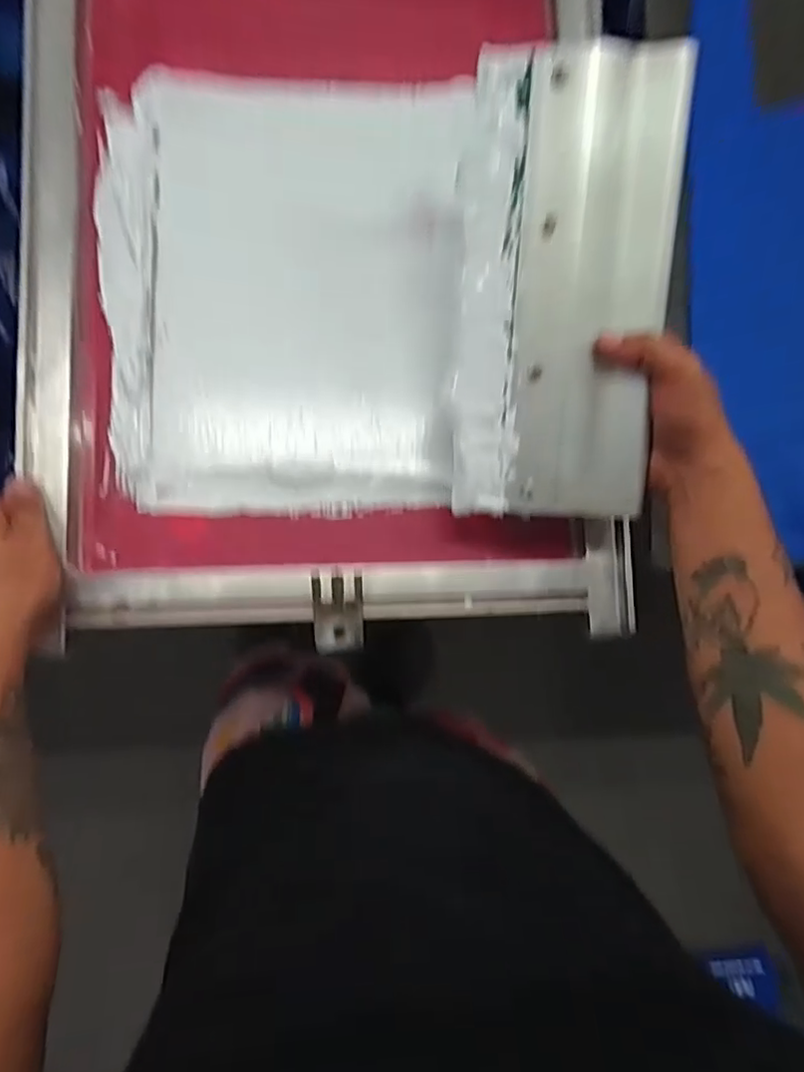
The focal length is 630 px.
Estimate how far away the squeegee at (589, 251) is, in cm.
45.0
